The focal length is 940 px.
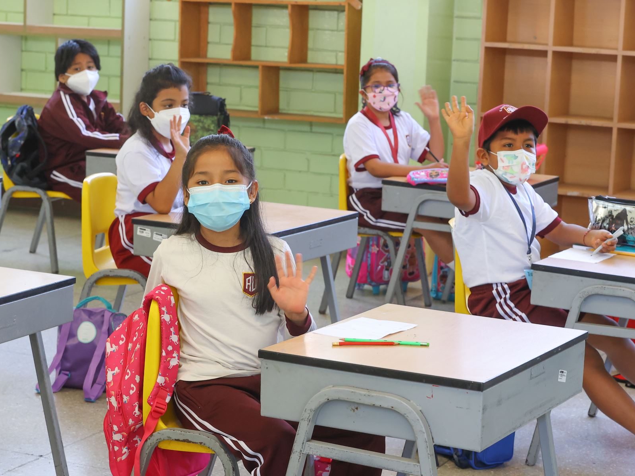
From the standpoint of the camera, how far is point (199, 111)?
548 centimetres

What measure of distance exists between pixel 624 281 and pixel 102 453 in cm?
165

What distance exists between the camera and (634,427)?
2825 mm

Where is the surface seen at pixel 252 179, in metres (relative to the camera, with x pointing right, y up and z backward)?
(-0.17, 0.15, -2.40)

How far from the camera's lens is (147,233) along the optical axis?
129 inches

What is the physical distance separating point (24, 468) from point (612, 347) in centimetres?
185

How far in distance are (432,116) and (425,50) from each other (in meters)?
0.73

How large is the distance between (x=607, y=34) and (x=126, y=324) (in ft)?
13.2

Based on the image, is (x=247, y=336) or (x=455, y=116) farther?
(x=455, y=116)

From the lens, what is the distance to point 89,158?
5.16 m

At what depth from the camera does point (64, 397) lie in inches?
135

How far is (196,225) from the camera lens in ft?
7.79

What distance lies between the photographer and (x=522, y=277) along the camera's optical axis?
9.85 feet

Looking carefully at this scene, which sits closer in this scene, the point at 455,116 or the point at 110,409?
the point at 110,409

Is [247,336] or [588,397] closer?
[247,336]

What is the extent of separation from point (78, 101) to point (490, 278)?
3.30m

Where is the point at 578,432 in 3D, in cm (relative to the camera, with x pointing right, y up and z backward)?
(90, -67, -323)

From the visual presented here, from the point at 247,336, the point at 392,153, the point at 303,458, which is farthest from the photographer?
the point at 392,153

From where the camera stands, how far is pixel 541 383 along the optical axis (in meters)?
1.86

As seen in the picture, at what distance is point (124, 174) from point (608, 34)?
10.1 ft

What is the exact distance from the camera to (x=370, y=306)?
4.89 meters

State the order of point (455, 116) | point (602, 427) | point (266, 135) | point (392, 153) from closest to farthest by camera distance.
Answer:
point (455, 116), point (602, 427), point (392, 153), point (266, 135)

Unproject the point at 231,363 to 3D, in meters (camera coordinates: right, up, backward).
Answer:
(-0.20, -0.29, -2.21)
